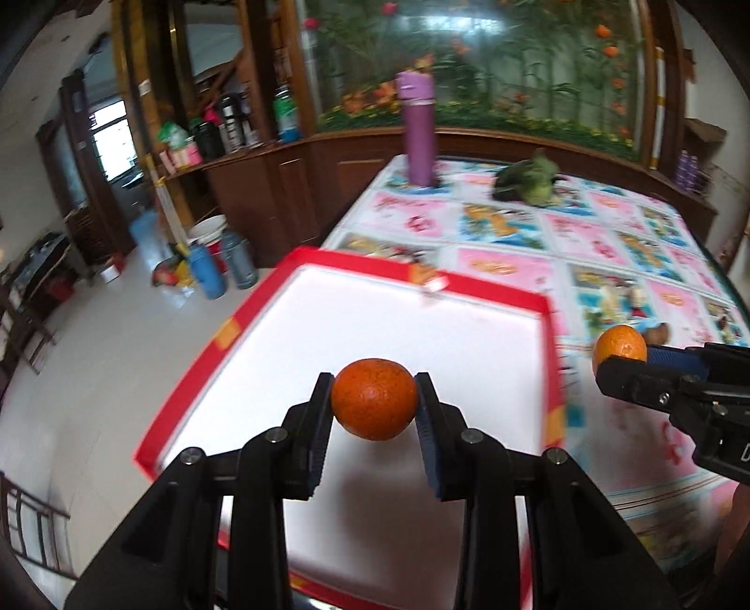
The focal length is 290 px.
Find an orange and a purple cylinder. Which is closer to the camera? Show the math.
Orange: pixel (373, 392), depth ≈ 9.6 cm
Purple cylinder: pixel (415, 87), depth ≈ 36.6 cm
Compare the depths: 9.6 < 36.6
Closer: orange
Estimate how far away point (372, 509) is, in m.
0.137
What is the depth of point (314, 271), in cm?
30.0
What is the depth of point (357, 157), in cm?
122.6
